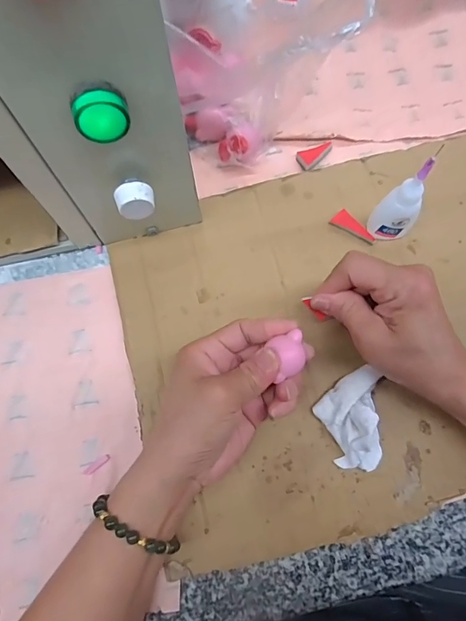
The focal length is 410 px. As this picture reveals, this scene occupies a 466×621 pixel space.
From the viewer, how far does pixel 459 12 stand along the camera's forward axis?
42.8 centimetres

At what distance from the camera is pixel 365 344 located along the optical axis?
0.895ft

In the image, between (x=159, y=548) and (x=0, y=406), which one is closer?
(x=159, y=548)

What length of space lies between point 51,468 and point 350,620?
10.83 inches

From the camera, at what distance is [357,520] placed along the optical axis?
0.28m

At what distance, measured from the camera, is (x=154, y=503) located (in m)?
0.25

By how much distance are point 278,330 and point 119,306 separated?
137 millimetres

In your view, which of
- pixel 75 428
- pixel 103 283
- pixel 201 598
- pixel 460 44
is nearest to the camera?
pixel 201 598

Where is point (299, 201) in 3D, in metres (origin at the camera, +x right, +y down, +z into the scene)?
(0.059, -0.095, 0.362)

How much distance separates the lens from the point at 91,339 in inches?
13.15

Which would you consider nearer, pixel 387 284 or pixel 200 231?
pixel 387 284

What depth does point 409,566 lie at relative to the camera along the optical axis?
27.8cm

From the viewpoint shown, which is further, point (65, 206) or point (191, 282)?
point (191, 282)

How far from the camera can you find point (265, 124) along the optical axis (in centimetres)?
36.0

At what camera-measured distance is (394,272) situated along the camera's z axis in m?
0.26

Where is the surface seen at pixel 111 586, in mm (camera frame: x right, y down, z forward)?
(-70, 160, 232)

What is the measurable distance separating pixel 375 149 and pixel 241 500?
1.066ft

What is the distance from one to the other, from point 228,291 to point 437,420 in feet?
0.62

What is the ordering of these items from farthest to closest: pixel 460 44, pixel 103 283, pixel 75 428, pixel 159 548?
pixel 460 44, pixel 103 283, pixel 75 428, pixel 159 548

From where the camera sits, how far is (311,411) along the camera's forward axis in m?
0.31

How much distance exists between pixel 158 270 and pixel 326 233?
145mm

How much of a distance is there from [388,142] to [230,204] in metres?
0.16

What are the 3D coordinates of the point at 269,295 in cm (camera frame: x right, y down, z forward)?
(3.1, -1.2, 34.0)
